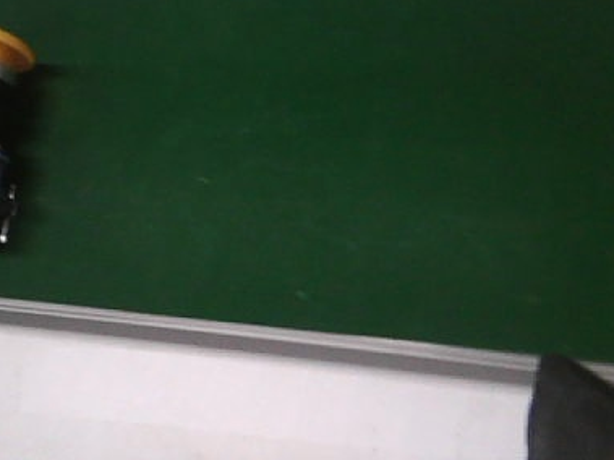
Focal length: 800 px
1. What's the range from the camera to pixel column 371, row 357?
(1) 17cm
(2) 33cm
(2)
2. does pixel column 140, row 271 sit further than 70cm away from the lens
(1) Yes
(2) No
(2)
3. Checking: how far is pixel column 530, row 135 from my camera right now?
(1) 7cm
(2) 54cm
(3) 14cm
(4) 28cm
(4)
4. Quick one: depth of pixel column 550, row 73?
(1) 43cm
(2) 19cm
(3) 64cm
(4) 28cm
(4)
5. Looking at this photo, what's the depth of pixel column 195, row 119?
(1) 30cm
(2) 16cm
(1)
